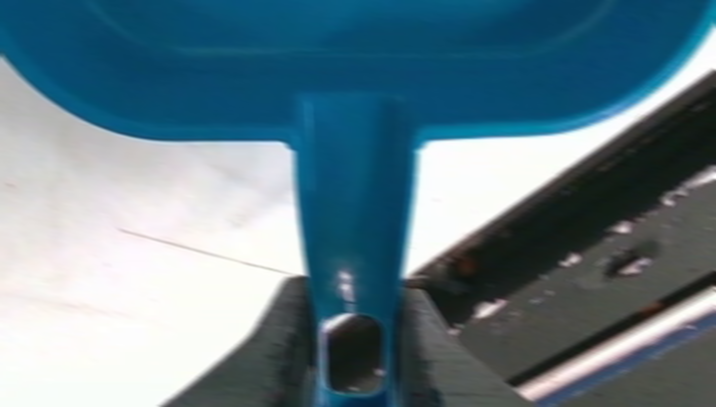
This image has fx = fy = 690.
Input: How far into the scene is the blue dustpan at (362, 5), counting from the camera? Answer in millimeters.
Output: Roughly 128 mm.
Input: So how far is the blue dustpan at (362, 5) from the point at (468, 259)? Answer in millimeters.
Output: 101 mm
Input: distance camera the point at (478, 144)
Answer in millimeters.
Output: Somewhere near 175 mm.
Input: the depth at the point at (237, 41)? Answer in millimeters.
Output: Estimated at 129 mm.
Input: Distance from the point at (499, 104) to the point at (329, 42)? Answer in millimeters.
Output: Around 34 mm, point to point.
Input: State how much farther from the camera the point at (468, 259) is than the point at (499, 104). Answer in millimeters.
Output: Just about 90 mm.
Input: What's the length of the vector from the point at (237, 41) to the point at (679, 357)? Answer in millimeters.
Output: It comes to 192 mm.
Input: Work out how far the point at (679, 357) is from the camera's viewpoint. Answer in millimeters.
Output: Somewhere near 237 mm.
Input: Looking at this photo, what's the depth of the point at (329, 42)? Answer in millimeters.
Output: Approximately 130 mm.
